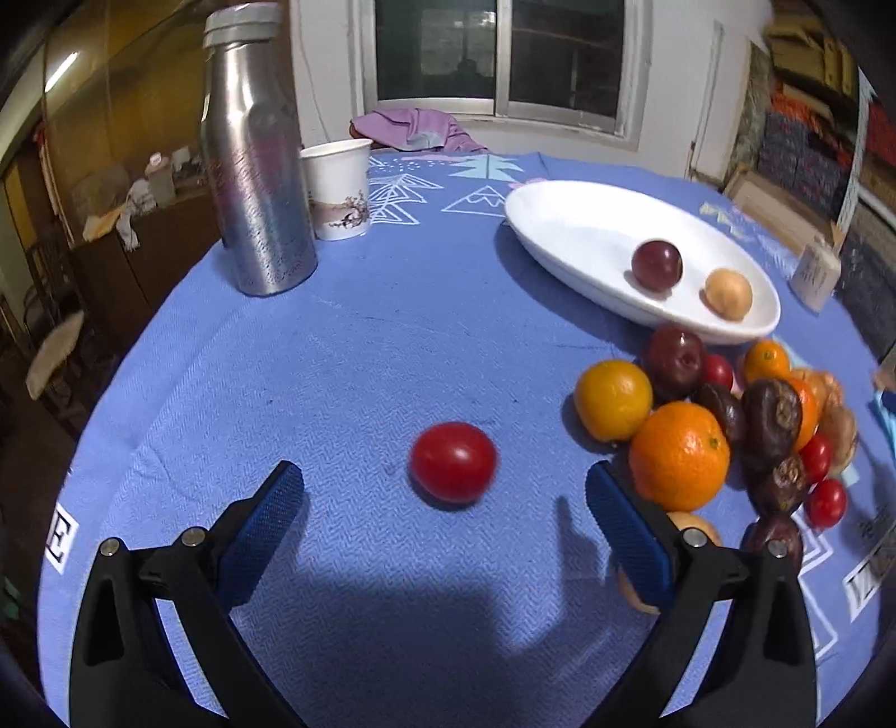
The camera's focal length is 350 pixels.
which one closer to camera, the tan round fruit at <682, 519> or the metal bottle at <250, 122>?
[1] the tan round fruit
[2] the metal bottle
1

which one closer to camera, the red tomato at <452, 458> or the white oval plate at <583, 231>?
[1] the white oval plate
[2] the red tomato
2

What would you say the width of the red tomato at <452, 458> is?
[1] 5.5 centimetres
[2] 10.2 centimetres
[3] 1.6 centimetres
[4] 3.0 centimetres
4

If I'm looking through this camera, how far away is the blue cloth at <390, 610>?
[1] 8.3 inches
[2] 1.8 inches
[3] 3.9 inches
3

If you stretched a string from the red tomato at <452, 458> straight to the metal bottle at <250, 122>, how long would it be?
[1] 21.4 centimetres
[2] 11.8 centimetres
1

